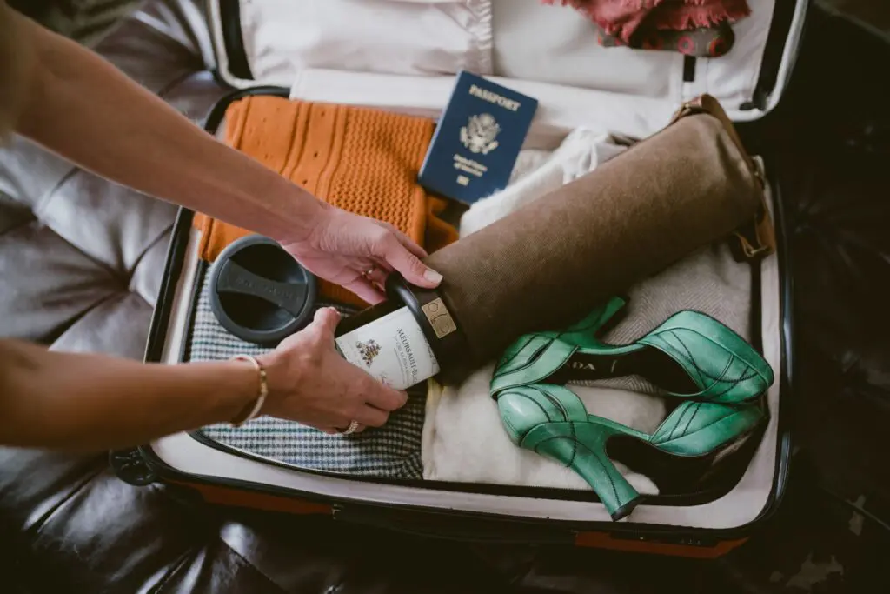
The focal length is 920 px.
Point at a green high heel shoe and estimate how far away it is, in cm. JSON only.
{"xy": [606, 438], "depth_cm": 82.0}
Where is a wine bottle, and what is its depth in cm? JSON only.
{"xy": [387, 344], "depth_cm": 80.3}
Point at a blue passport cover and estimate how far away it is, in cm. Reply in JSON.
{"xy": [476, 140], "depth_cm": 97.4}
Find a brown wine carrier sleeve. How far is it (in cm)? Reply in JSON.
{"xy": [593, 240], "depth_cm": 85.0}
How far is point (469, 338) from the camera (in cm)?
82.8
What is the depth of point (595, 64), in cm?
100.2
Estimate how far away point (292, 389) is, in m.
0.738
